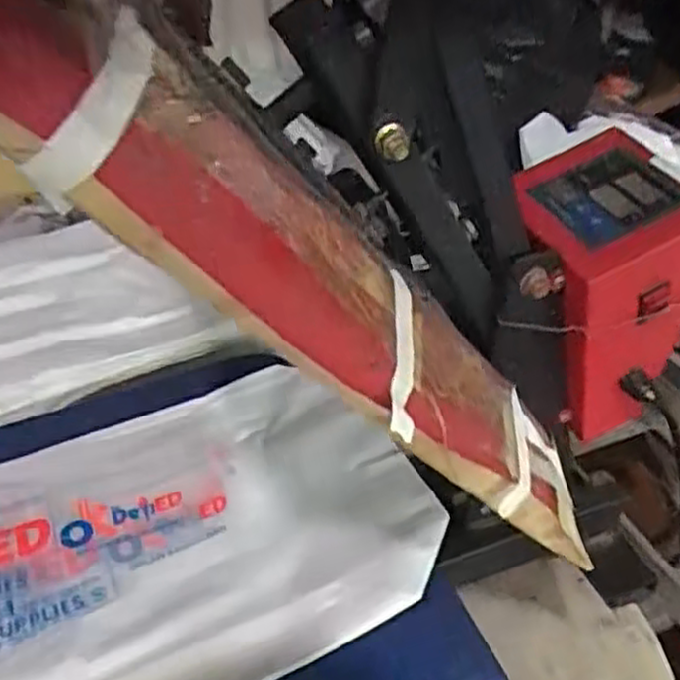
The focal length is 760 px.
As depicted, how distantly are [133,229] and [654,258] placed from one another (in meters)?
0.383

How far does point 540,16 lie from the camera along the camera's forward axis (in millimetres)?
1108

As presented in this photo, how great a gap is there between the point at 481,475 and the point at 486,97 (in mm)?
954

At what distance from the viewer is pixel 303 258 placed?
0.259 metres

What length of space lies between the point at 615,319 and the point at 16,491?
47.9 cm

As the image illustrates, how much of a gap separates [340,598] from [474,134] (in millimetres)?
904

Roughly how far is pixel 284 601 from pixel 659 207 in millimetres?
375

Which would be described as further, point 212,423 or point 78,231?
point 78,231

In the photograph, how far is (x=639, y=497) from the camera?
1047 mm

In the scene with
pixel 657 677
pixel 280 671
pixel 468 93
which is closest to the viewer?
pixel 280 671

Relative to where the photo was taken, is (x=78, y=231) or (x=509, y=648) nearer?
(x=509, y=648)

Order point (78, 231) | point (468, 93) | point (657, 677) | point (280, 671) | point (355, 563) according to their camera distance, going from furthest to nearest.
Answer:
point (468, 93) → point (78, 231) → point (657, 677) → point (355, 563) → point (280, 671)

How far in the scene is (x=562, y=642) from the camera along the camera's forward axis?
0.631 m

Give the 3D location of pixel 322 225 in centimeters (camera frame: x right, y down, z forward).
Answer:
(-0.6, -3.9, 26.8)

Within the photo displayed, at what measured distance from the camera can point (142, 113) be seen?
221 millimetres

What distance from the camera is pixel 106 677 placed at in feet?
1.607

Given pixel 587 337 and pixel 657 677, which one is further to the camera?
pixel 657 677

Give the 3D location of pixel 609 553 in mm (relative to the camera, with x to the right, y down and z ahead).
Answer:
(257, 203, 692)

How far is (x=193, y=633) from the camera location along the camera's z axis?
0.508 m

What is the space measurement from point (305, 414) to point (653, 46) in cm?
213.4

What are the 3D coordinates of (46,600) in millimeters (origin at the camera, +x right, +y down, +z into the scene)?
(-206, 184, 532)

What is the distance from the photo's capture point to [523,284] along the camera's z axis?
497mm

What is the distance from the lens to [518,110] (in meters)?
1.239
